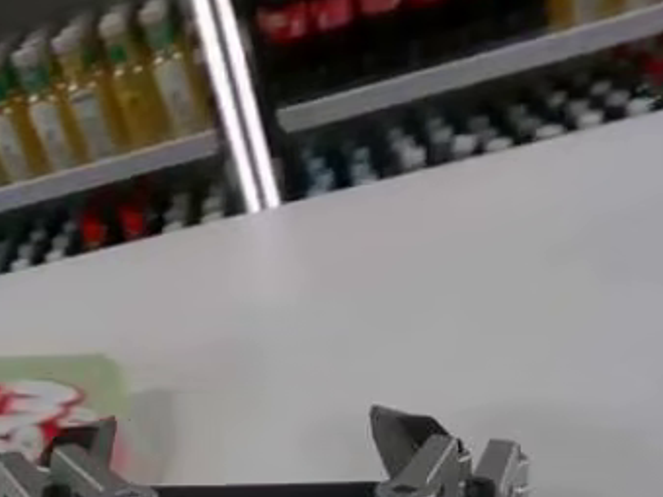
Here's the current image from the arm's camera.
[request] Estimate depth: pixel column 270, row 306. Report lengths in meters. Round it. Number only.
[reply] 0.39
[request] Which of pixel column 127, row 404 and pixel column 110, row 10 is the camera farther from?
[reply] pixel column 110, row 10
[request] Depth check: is pixel column 96, row 381 in front of pixel column 162, row 182 from the camera's point of view?
[reply] Yes
[request] Tell me how far into the scene pixel column 94, row 345 sits, measured from the camera. Report lengths in meters. Round it. Number only.
[reply] 0.39
[request] Find the distance between pixel column 365, row 365 and the camera. Report lengths in meters. Round it. Number only.
[reply] 0.33
[request] Kindly provide the distance between pixel column 127, row 404 and pixel column 365, row 365. Report lengths in meters. Round it. Number only.
[reply] 0.13
